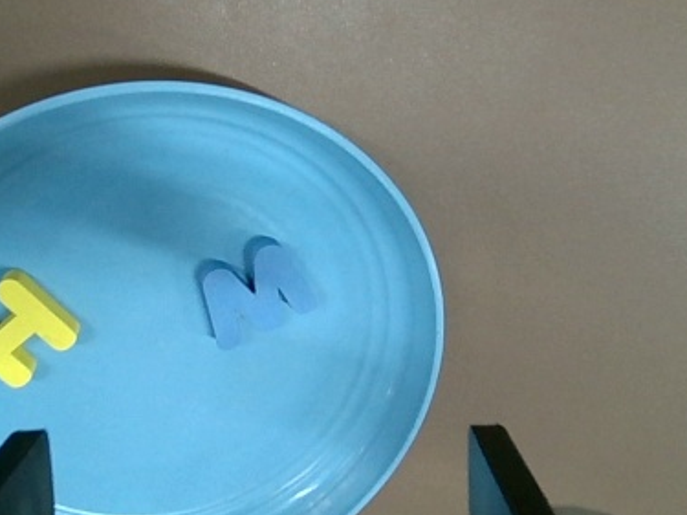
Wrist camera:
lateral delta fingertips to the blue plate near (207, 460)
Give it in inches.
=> left 1.0
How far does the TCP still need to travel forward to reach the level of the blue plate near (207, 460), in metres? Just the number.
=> 0.099
